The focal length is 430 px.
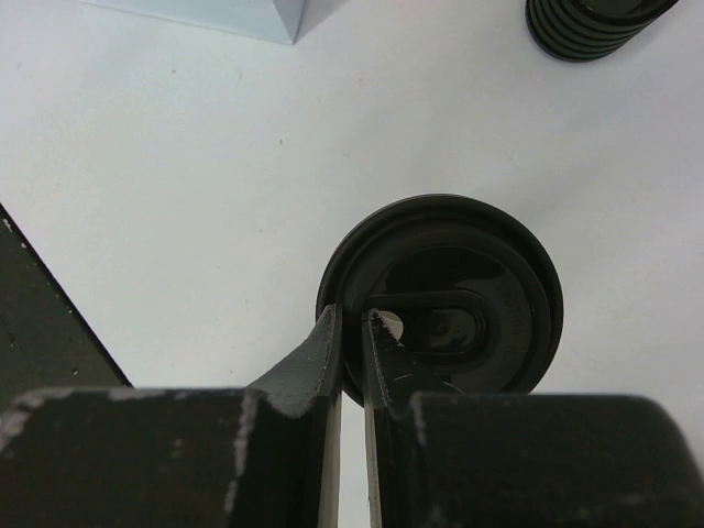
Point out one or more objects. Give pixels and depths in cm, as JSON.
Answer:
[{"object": "lid", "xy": [440, 292], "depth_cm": 15.1}]

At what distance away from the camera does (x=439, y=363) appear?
15.3 cm

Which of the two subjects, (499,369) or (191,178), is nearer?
(499,369)

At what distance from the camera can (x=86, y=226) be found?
0.396m

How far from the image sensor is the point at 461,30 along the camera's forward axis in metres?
0.358

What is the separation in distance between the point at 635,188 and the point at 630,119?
0.057 meters

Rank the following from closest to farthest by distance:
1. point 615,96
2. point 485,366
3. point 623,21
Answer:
point 485,366 < point 623,21 < point 615,96

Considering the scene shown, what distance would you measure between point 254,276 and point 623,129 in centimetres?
33.2

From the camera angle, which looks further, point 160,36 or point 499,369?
point 160,36

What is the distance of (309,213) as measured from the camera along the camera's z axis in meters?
0.374

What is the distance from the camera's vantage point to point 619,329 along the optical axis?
1.153ft

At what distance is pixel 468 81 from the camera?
1.177ft

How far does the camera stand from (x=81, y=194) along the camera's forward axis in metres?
0.396

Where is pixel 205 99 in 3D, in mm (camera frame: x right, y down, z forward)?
(-136, -150, 382)

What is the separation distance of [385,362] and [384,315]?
58 millimetres

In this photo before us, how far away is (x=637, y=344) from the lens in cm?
35.0

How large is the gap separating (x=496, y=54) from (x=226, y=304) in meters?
0.315

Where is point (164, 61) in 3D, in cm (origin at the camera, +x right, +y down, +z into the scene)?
(-17.4, -18.7, 38.5)
